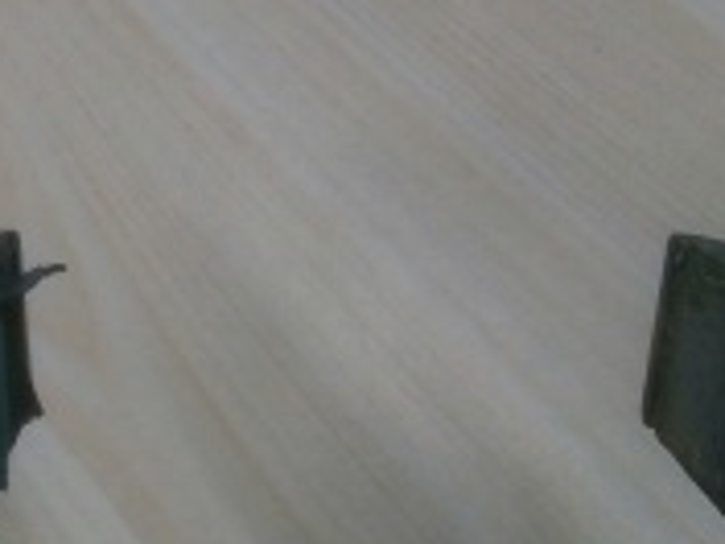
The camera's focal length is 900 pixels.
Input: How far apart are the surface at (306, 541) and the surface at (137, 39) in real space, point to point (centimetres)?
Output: Approx. 10.6 cm
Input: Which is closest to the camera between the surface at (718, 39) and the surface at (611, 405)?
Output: The surface at (611, 405)
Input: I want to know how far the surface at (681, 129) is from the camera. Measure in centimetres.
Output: Approx. 16.9 cm
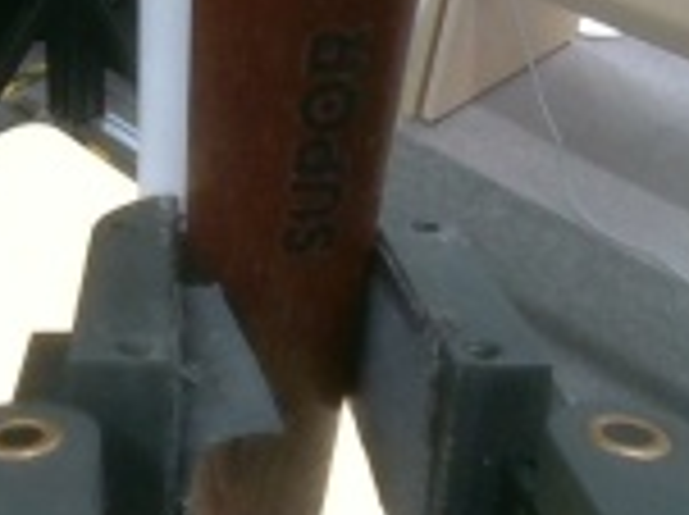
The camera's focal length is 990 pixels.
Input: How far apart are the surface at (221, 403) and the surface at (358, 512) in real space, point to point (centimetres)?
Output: Approx. 44.3 cm
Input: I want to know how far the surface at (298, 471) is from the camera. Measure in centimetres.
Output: Approx. 11.4 cm
